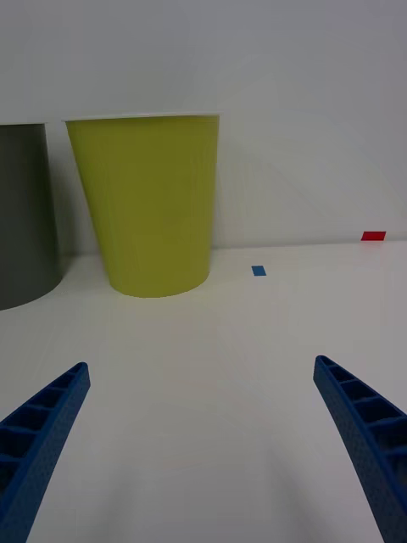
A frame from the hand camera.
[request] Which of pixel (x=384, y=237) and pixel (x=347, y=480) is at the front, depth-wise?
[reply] pixel (x=347, y=480)
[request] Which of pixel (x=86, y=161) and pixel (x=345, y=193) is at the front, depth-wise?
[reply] pixel (x=86, y=161)
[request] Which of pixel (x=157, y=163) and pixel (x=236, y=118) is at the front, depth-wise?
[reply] pixel (x=157, y=163)
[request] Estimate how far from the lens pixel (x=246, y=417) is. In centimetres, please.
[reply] 27.3 centimetres
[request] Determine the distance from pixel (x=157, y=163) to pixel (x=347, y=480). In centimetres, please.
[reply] 34.1 centimetres
